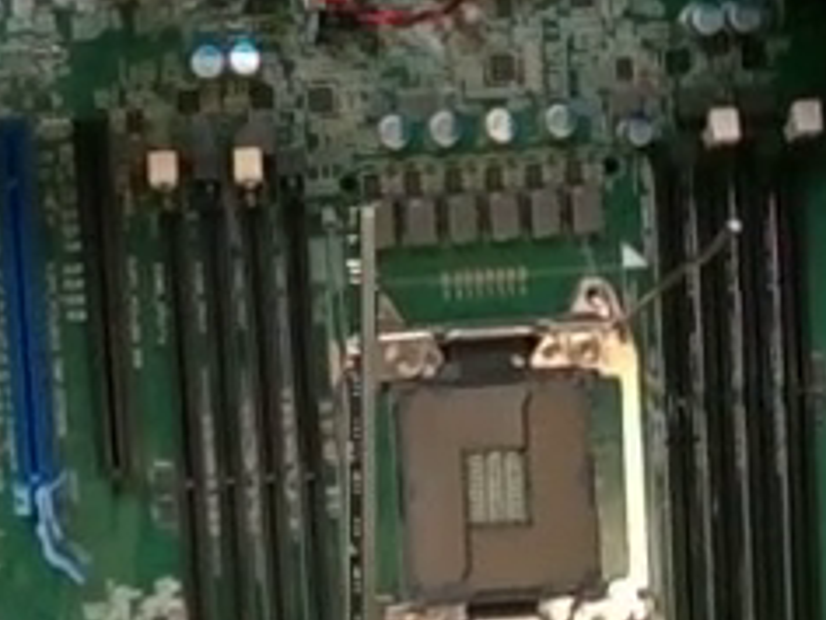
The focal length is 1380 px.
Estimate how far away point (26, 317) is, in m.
0.344
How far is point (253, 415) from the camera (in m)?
0.353
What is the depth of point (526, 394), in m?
0.352
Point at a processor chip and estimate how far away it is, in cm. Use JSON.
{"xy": [491, 460], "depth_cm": 35.3}
